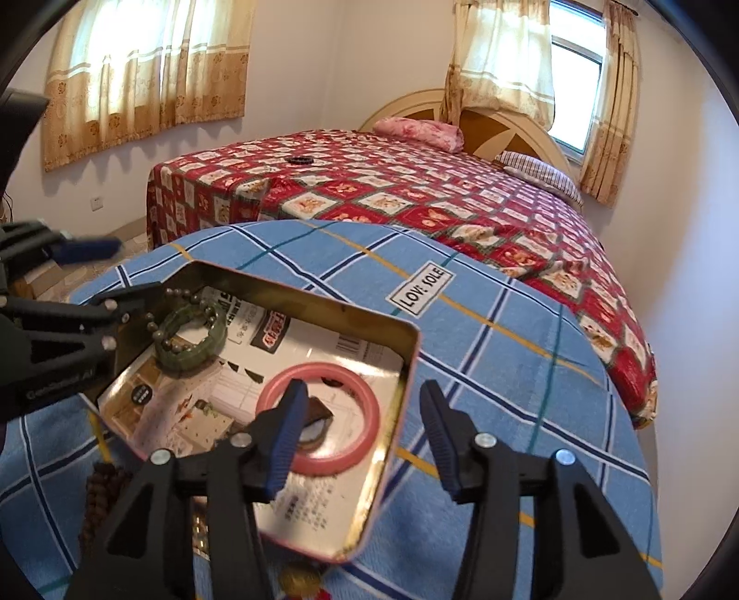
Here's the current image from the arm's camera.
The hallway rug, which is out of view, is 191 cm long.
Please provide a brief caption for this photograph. Tin of bracelets in a bedroom
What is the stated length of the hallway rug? 191 cm
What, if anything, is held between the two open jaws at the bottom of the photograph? Nothing
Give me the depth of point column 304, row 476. It's about 14.3 centimeters away.
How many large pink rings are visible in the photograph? There is one large pink ring.
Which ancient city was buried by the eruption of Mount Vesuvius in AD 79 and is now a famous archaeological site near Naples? Pompeii
